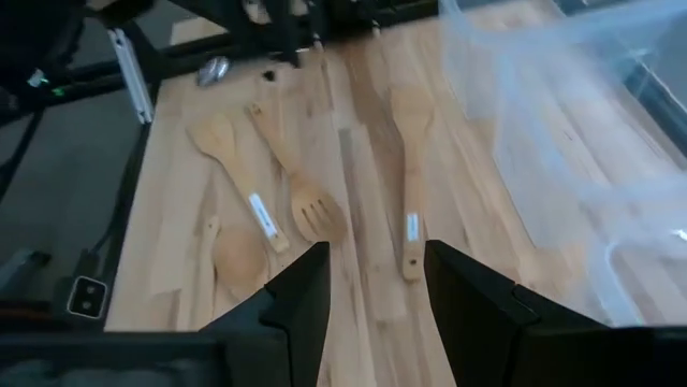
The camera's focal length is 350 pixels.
> How far off is pixel <112, 115> from whoever took this picture, in inches? Answer in a sentence.
The camera depth at pixel <112, 115> is 24.9 in.
> As seen in the photo, which lies farther from the camera: pixel <9, 104> or pixel <447, 256>? Answer in a sentence.
Checking pixel <9, 104> against pixel <447, 256>, the farther from the camera turns out to be pixel <9, 104>.
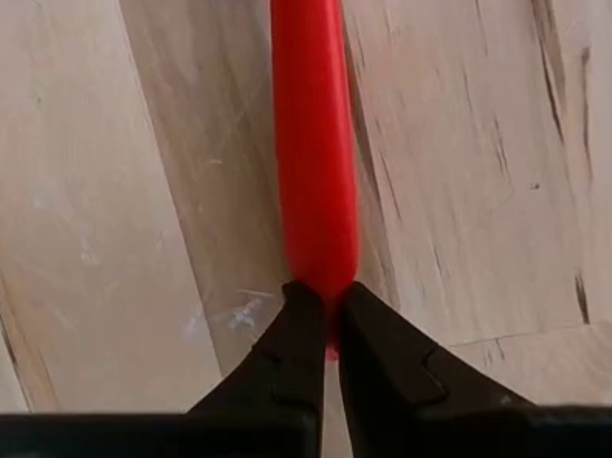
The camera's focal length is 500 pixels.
> How far off is pixel <19, 404> from whoever took this picture, in inches? Answer in a sentence.
The camera depth at pixel <19, 404> is 4.8 in.
